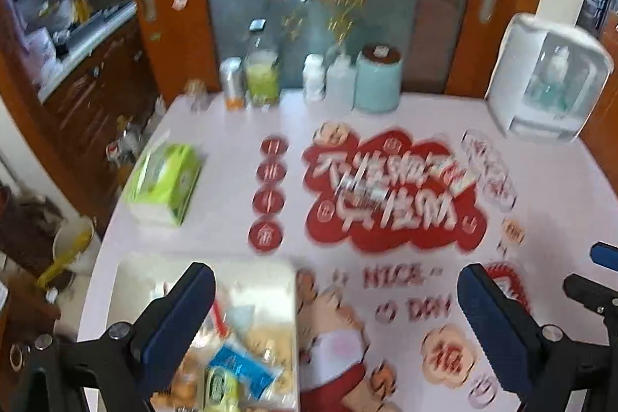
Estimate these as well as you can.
Input: What's the mint canister at (380, 64)'s width? (Unit: cm) A rough figure will do.
Output: Roughly 10 cm
Input: What distance is the mint canister at (380, 64) from the camera at? (Unit: cm) A rough figure will do.
Output: Roughly 59 cm
Input: What depth does the camera see the green tissue pack at (160, 186) at? (Unit: cm) A rough figure will do.
Output: Roughly 44 cm
